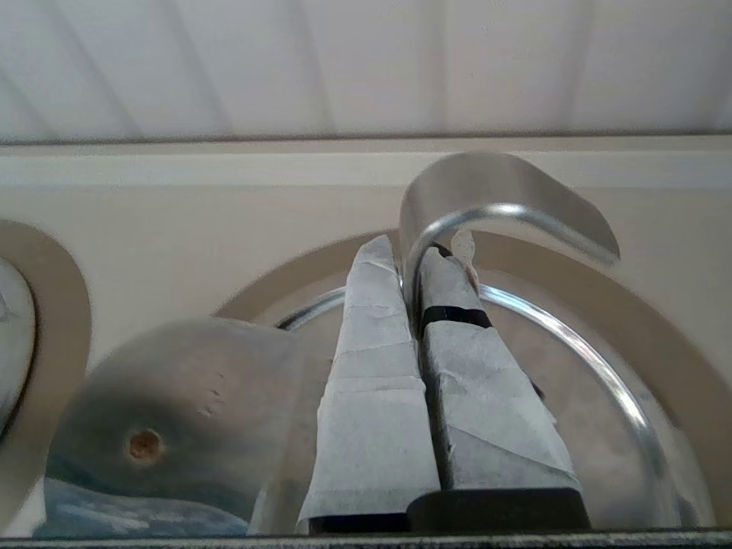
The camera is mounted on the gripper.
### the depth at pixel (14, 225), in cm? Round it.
About 39 centimetres

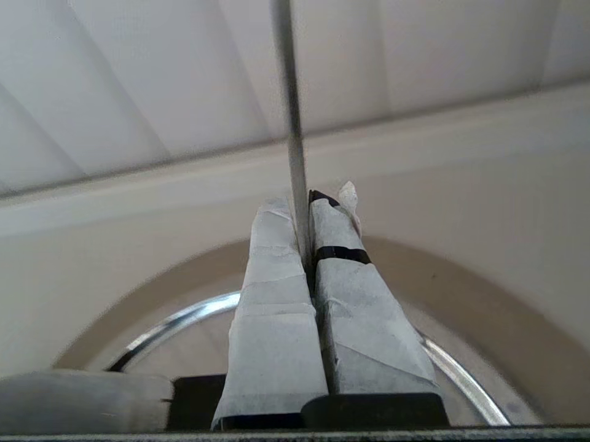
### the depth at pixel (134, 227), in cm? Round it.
About 29 centimetres

